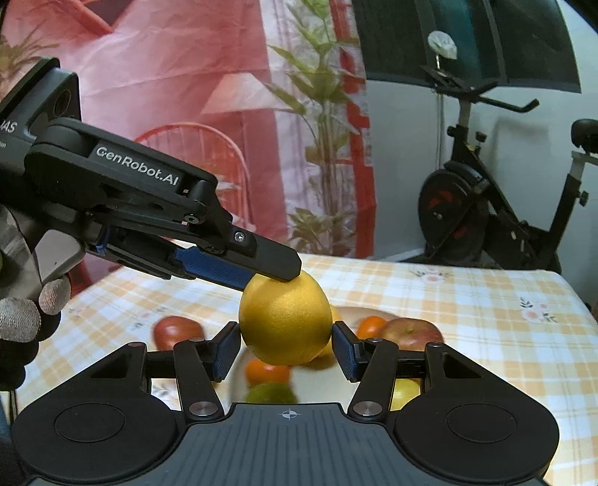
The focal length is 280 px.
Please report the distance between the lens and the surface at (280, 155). approx. 0.813 m
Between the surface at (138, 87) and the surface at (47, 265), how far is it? approx. 0.699 m
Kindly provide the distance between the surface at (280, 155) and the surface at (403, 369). approx. 0.816 m
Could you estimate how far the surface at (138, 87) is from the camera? approx. 0.551 m
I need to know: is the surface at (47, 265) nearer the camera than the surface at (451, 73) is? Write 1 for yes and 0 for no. 1
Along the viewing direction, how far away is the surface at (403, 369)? approx. 0.084 m
